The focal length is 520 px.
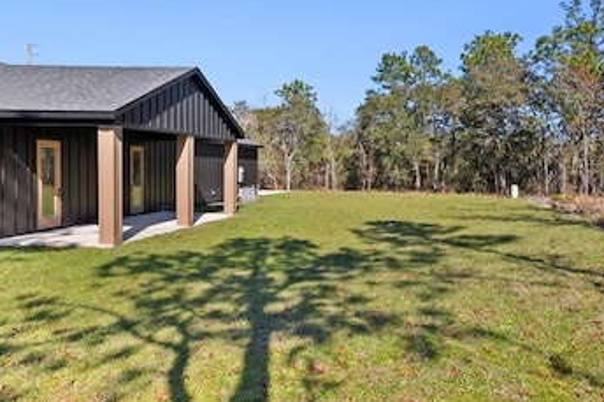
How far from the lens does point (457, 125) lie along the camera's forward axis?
33249 mm

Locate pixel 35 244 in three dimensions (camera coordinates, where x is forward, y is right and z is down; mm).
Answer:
(9669, -4295, 724)

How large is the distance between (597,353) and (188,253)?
6.43 m

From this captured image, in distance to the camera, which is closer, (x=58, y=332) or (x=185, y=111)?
(x=58, y=332)

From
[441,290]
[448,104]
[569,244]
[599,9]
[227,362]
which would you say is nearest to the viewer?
[227,362]

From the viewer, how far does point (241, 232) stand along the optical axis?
11296mm

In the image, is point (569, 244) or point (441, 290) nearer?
point (441, 290)

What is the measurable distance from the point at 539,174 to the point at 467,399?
3102 centimetres

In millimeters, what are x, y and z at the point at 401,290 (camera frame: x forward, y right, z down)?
(5913, 1175, 1046)

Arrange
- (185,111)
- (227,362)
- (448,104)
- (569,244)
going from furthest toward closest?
1. (448,104)
2. (185,111)
3. (569,244)
4. (227,362)

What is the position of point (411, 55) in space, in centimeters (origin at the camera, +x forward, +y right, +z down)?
(3717, 821, -1081)

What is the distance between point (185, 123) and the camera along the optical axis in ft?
40.1

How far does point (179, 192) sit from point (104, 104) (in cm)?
330

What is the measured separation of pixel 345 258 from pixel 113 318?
3.75 metres

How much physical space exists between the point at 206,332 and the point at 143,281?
2294 millimetres

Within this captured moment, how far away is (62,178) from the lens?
12.0m

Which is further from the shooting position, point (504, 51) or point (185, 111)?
point (504, 51)

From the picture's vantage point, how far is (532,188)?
30.8 m

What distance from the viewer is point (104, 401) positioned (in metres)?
3.43

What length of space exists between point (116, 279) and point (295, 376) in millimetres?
3816

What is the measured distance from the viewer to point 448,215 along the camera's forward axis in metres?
15.7

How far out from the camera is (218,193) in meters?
19.6

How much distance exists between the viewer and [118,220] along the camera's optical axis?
31.8 ft
